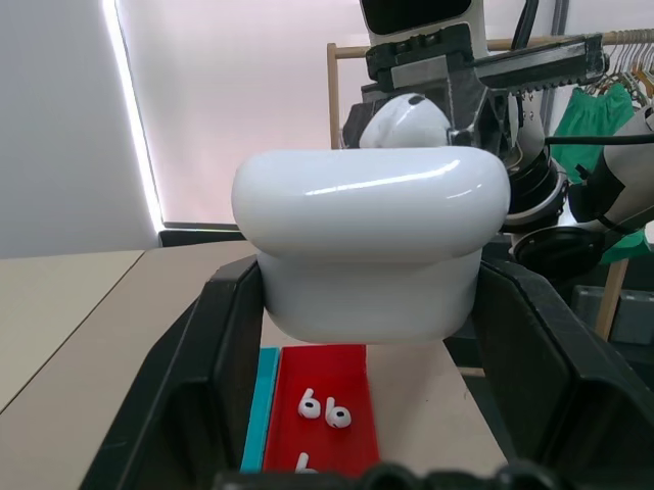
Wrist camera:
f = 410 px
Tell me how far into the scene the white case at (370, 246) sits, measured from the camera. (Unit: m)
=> Approximately 0.076 m.
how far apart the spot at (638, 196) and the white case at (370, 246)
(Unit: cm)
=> My estimate is 30.6 cm.
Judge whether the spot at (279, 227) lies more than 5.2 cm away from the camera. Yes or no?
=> Yes
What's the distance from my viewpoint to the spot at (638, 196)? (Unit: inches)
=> Close to 11.3 in.
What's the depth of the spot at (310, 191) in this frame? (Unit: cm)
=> About 7.5 cm.
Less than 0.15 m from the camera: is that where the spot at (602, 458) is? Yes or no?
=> Yes
